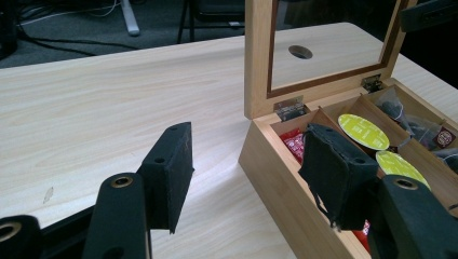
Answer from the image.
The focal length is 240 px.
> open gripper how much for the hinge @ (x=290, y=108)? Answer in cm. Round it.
2 centimeters
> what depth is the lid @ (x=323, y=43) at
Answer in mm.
241 millimeters
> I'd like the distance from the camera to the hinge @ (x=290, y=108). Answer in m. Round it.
0.24 meters
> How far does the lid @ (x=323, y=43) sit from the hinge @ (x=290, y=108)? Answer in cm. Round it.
8 centimeters
